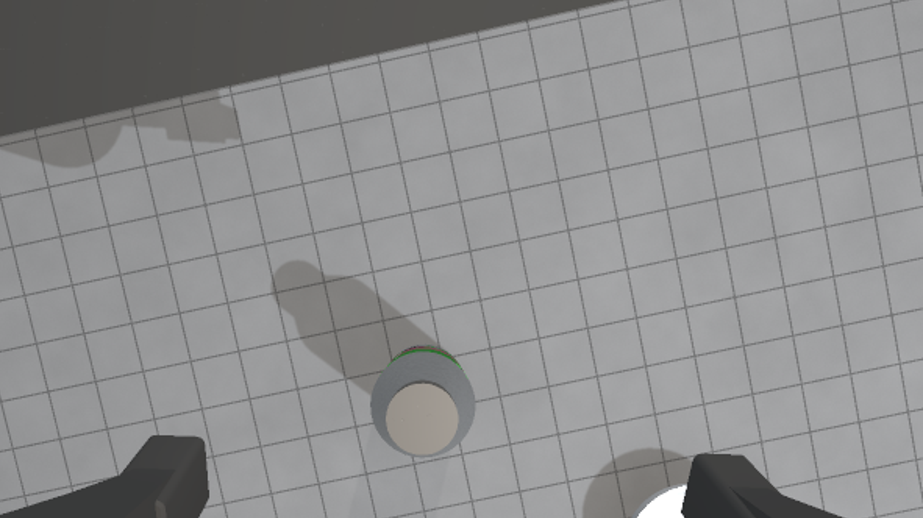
Question: How far ahead of your fingertips is the bottle, counting only the way the gripper faces in centimetres? Tell me briefly.
Answer: 13.8 cm ahead.

Question: distance from fingertips to pixel (494, 214) in centimetres? Answer in a sentence.
Answer: The gap is 29.1 cm.

Question: Where's pixel (60, 406) relative to the claw, left or right? Tell me briefly.
Answer: My answer: left.

Question: Relative to the gripper, is pixel (577, 317) on the left?
Answer: No.

Question: How far is it, along the gripper's heading, from the fingertips to pixel (60, 406) in centimetres? Tell me briefly.
Answer: Roughly 26.0 cm.

Question: Could you work out how far sideways the hand needs to shift to line up with the bottle in centimetres? Tell me briefly.
Answer: 0.2 cm left, more or less.

Question: Please estimate how far pixel (577, 317) lies ahead of the gripper tips along its pointing axis. [centimetres] Tell me briefly.
Answer: About 26.7 cm.

